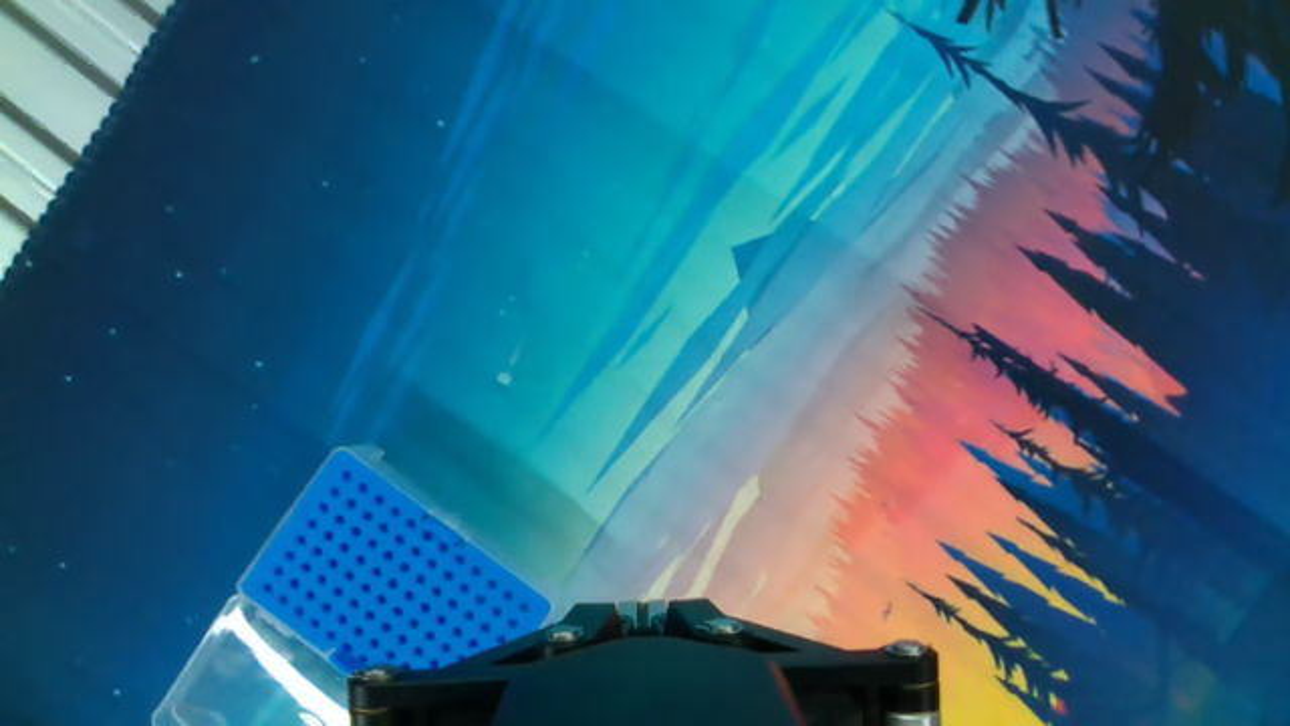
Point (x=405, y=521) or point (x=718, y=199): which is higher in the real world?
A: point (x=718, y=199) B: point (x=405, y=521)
B
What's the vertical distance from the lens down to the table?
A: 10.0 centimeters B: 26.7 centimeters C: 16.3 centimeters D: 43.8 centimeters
D
